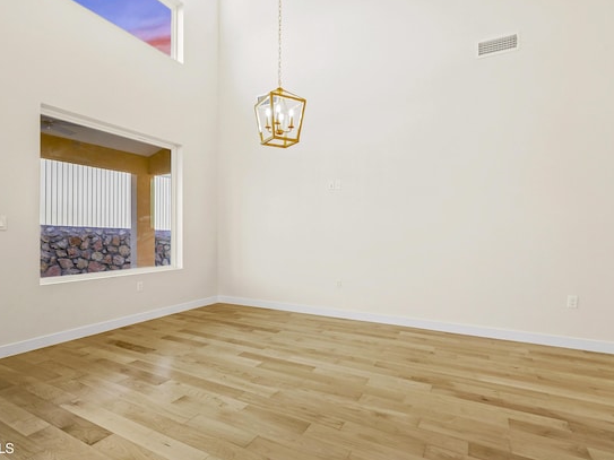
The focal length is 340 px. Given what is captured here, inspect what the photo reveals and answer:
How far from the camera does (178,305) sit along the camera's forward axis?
4777mm

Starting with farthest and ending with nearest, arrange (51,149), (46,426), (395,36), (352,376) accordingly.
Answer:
(395,36), (51,149), (352,376), (46,426)

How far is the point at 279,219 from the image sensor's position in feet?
16.4

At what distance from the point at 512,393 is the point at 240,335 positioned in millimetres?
2517

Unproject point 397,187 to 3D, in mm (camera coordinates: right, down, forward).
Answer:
(1103, -526, 4235)

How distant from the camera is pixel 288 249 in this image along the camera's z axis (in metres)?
4.94

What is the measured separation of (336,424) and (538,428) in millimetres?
1141

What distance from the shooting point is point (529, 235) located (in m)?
3.62

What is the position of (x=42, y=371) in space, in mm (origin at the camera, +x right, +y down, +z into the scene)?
(-2102, 1122, 2668)

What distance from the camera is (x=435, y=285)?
13.3ft

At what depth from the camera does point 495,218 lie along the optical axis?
3757 mm

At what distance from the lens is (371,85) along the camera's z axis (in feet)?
14.4

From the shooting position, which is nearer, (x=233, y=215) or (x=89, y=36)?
(x=89, y=36)

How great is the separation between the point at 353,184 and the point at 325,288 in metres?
1.45

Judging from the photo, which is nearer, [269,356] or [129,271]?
[269,356]

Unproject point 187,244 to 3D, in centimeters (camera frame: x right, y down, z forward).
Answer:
(-176, 22, 498)

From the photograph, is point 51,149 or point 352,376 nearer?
point 352,376

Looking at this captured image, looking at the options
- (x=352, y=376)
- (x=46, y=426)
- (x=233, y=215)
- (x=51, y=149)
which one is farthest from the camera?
(x=233, y=215)

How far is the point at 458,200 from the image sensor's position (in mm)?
3929

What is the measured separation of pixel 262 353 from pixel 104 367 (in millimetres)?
1311

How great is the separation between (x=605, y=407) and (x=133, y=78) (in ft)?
17.6

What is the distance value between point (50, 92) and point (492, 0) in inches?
185

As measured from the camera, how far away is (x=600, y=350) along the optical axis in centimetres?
334
